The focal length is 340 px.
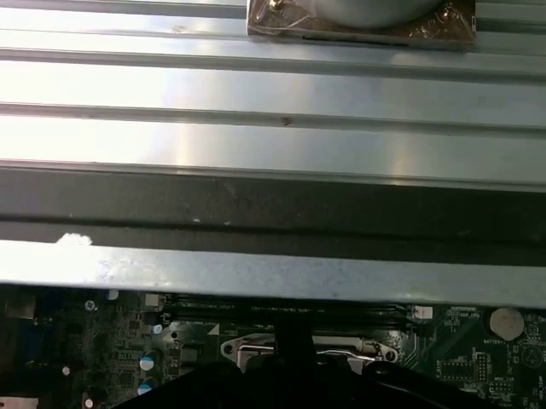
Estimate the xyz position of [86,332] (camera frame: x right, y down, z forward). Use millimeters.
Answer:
(-107, 73, 195)

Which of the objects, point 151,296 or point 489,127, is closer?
point 151,296

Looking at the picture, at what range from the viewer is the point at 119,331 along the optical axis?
196 mm

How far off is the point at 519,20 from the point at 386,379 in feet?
0.889

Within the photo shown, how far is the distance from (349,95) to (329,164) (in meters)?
0.050

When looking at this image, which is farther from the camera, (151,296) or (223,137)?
(223,137)

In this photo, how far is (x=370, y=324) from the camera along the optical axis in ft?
0.641

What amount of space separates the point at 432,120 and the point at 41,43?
0.920 feet

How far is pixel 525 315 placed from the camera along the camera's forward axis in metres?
0.199

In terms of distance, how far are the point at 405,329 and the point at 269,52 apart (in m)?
0.201

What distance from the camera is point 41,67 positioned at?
9.24 inches

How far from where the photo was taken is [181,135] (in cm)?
23.3

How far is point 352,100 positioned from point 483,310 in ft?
0.516

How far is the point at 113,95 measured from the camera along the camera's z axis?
23.4 centimetres

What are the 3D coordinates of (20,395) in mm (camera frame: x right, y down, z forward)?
(-123, 93, 166)

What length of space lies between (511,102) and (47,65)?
32.6 centimetres

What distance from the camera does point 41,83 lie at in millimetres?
234

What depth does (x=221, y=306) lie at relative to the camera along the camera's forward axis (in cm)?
19.7

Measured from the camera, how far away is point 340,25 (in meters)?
0.230

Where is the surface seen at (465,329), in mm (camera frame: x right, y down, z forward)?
(115, 72, 198)
